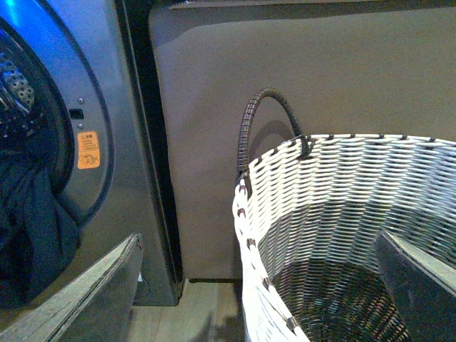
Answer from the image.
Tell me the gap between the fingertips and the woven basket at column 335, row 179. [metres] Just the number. 0.381
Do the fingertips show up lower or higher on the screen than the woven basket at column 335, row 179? lower
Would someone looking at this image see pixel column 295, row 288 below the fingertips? yes
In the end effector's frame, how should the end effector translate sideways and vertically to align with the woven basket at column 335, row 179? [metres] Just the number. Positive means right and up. [0.159, -0.159]
